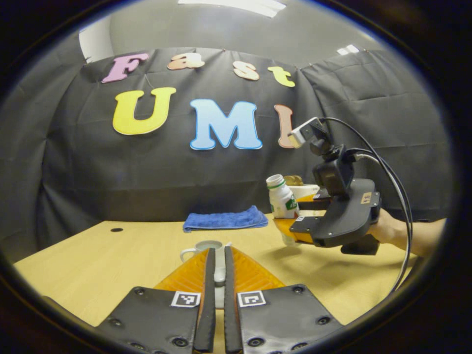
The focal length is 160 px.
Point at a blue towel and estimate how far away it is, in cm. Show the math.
Location: (249, 219)
Endpoints: (185, 221), (265, 215)
Size in the image = √((265 − 185)² + (221 − 215)²) = 80 px
True size ≈ 35.5 cm
Depth = focal length × true size / size in the image = 160 × 35.5 / 80 = 71.0 cm
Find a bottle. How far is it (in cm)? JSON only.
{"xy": [284, 207], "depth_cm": 26.2}
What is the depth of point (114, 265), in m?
0.281
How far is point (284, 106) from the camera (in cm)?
88.6
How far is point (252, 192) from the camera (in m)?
0.807
